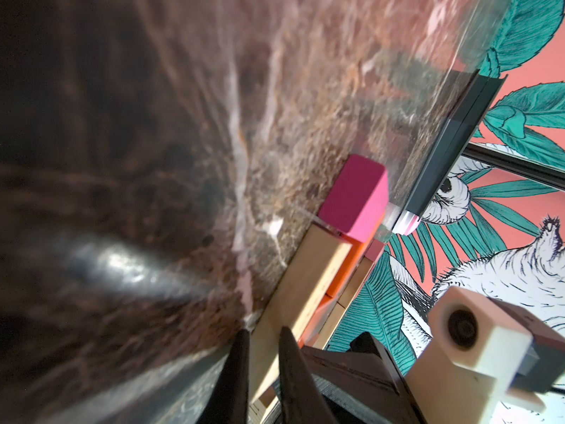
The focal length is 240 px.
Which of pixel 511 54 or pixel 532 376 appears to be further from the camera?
pixel 511 54

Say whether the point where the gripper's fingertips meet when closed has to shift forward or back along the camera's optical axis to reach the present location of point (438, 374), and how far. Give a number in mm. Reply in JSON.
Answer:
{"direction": "forward", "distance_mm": 61}

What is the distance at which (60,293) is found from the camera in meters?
0.031

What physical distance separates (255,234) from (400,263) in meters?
0.857

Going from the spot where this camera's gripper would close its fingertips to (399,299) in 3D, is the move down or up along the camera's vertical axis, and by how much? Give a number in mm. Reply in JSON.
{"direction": "down", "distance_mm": 211}

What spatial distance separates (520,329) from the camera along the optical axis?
0.125 meters

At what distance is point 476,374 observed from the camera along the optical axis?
0.137 metres

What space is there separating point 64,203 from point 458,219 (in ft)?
3.060

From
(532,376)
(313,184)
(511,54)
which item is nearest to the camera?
(313,184)

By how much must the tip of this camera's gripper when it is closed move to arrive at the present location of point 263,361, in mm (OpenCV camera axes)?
(0, 10, 3)

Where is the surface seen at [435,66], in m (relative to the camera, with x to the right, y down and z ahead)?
(0.092, -0.083, 0.150)

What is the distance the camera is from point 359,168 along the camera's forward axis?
95 mm

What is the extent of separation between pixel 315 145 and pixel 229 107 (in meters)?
0.036

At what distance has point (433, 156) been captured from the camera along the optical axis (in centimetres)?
42.8

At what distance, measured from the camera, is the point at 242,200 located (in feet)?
0.180

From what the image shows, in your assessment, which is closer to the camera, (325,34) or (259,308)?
(325,34)

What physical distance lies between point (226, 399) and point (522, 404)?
0.510 feet

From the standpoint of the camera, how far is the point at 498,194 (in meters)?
0.747

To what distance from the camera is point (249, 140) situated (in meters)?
0.047

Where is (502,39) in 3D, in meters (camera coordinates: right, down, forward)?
(0.365, -0.271, 0.425)

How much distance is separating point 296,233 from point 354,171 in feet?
0.105

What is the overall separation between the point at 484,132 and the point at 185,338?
88.0 centimetres

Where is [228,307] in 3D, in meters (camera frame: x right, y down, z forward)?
(-0.017, 0.028, 0.075)

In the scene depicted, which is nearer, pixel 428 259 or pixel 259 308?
pixel 259 308

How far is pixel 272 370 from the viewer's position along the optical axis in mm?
102

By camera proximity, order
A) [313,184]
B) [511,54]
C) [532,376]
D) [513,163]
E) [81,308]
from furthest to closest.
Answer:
[513,163] > [511,54] > [532,376] > [313,184] > [81,308]

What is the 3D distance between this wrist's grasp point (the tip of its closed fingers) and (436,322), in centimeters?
11.5
